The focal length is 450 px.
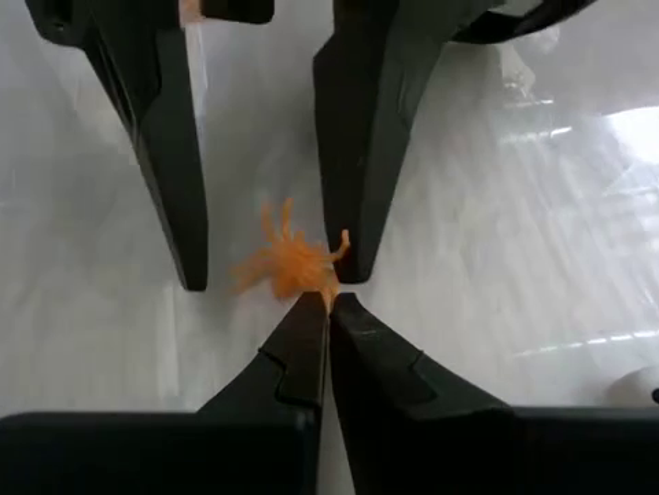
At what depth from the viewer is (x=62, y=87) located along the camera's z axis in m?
0.131

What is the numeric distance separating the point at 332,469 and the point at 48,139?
0.115 m

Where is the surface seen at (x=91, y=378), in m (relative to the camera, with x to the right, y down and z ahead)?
(-0.052, 0.029, 0.093)

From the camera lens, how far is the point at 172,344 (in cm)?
9.8

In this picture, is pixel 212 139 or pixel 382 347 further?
pixel 212 139

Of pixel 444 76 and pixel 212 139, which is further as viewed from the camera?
pixel 444 76

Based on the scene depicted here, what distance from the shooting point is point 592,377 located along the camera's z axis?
107 mm

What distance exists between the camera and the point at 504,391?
0.337ft

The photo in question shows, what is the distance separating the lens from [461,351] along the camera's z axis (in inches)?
4.17

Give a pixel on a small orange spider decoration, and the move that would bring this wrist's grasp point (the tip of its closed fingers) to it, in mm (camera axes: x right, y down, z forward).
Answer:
(291, 261), offset (-11, -15, -1)

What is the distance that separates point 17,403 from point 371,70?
104mm

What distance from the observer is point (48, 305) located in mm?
99

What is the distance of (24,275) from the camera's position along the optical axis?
0.333 feet

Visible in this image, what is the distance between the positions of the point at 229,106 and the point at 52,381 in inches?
3.49

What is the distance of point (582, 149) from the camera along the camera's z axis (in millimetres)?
141

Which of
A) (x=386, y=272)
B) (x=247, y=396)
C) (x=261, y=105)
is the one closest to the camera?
(x=247, y=396)

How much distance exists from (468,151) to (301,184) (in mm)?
52

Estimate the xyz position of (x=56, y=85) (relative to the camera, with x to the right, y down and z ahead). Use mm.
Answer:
(-85, -50, 131)
